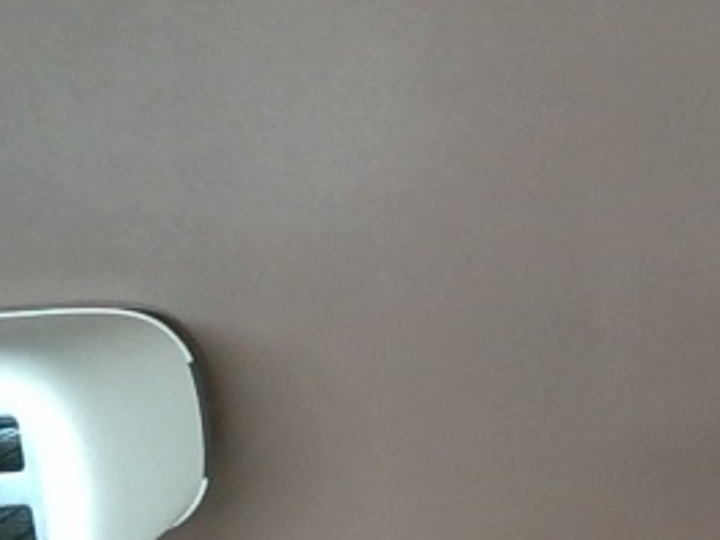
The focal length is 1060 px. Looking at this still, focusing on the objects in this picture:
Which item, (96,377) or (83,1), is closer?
(96,377)

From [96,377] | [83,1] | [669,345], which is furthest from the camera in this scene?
[83,1]

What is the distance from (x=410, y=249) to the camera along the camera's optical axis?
61.6 cm

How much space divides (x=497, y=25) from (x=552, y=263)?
5.31 inches

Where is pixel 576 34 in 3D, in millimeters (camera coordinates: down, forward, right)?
(-130, 591, 121)

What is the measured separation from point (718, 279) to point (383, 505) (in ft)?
0.783

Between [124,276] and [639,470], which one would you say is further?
[124,276]

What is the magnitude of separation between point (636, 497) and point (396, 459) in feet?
0.475

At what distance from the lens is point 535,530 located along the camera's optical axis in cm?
61.4

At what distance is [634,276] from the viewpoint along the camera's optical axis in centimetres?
59.4

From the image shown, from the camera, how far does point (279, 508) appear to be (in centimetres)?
64.1

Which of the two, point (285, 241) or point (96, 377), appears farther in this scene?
point (285, 241)

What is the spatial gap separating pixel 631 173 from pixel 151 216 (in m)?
0.277

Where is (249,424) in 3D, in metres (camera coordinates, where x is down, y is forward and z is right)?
(0.093, 0.641, -0.064)

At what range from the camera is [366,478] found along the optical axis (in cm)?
63.1

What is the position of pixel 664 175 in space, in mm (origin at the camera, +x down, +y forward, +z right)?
(-53, 587, 172)

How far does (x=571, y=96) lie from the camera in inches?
23.38

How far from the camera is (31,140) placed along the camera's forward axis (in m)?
0.651

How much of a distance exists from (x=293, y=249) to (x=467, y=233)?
102 mm

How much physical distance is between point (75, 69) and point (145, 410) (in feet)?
0.673

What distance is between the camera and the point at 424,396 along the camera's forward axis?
0.621 m

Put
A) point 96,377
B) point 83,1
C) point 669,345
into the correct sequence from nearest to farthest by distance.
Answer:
point 96,377 → point 669,345 → point 83,1

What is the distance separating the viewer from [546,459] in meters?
0.610
